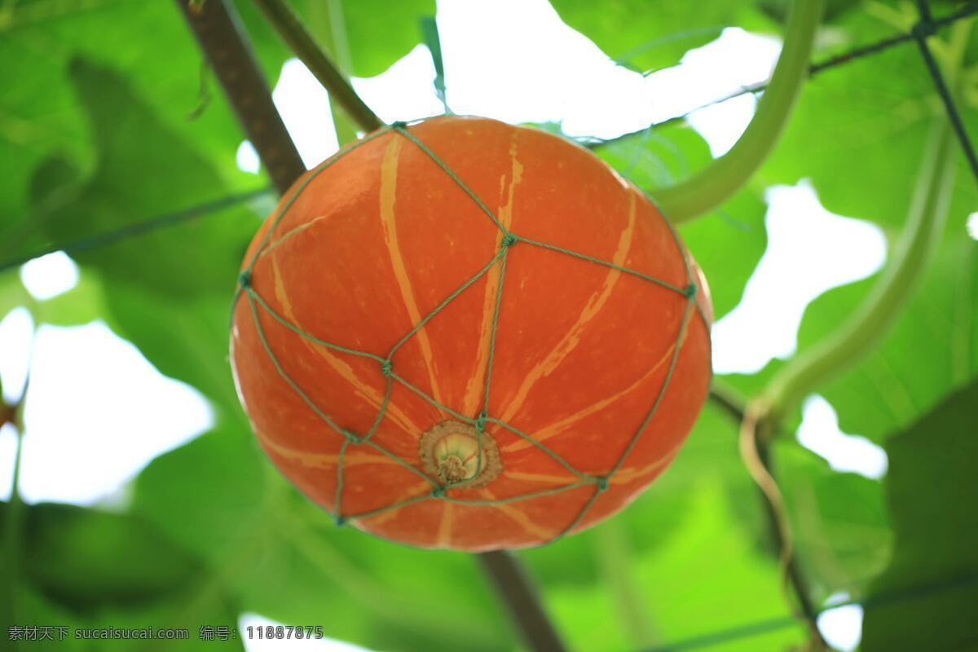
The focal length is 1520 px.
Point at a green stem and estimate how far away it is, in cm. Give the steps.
Location: (888, 284)
Edge pixels: (779, 418), (953, 134)
Size in the image = √((953 - 779)² + (418 - 134)²) = 333 px
Actual size ≈ 19.0 cm
Depth = focal length · actual size / size in the image = 1520 · 19.0 / 333 = 86.7 cm
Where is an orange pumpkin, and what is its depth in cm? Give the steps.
Location: (469, 337)
Edge pixels: (235, 313), (708, 359)
Size in the image = √((708 - 235)² + (359 - 313)²) = 475 px
Actual size ≈ 19.7 cm
Depth = focal length · actual size / size in the image = 1520 · 19.7 / 475 = 63.0 cm
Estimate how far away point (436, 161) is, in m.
0.63
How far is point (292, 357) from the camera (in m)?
0.64
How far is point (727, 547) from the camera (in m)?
1.26
